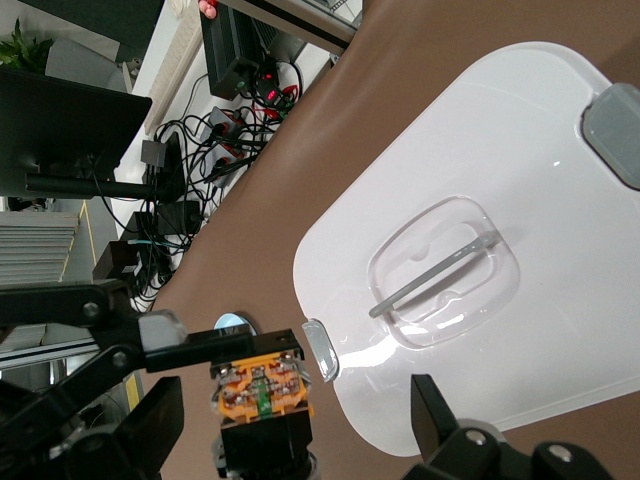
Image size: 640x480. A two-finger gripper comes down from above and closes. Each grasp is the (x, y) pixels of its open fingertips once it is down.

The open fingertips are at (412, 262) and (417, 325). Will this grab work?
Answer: Yes

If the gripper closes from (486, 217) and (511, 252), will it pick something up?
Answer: No

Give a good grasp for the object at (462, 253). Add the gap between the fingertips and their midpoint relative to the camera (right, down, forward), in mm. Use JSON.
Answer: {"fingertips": [[423, 265], [443, 298]], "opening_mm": 30, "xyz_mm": [86, 31, 300]}

